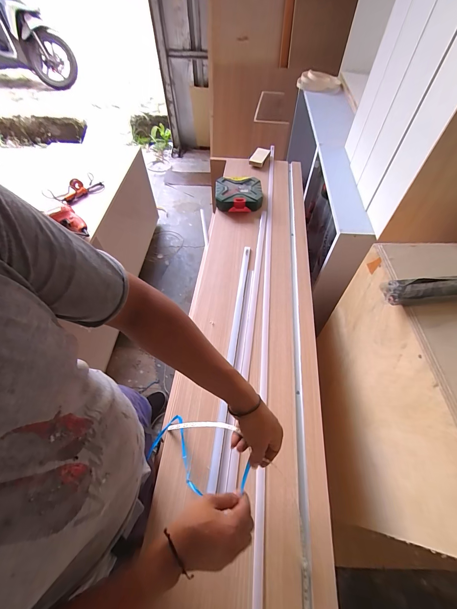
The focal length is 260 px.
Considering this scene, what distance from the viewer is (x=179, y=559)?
0.32 m

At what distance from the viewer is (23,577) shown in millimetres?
185

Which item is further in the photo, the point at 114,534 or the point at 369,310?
the point at 369,310

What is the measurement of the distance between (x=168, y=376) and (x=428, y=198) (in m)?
1.24

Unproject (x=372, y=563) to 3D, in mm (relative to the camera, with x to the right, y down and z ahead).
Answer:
(506, 911, 920)

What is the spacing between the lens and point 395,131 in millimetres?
764

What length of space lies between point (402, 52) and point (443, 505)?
3.277 ft

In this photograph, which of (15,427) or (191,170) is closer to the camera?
(15,427)

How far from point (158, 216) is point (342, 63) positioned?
5.489 ft

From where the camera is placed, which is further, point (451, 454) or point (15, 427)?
point (451, 454)

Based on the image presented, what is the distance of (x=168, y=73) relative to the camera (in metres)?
1.92

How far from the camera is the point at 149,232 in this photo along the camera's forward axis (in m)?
2.09

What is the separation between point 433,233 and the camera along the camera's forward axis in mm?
754

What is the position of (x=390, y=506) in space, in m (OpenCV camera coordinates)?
(0.322, 0.402, 0.522)

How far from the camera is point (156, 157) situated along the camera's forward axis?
2.37 m

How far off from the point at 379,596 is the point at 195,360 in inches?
48.37

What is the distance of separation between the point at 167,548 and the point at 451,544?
0.40 meters

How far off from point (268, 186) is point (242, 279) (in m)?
0.53

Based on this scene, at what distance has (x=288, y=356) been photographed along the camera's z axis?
2.037ft

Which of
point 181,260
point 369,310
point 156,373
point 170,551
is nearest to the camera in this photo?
point 170,551

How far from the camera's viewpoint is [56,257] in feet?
0.81

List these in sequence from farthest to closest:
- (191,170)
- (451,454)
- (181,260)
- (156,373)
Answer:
(191,170), (181,260), (156,373), (451,454)

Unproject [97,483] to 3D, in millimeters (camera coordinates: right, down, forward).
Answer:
(-139, 190, 278)
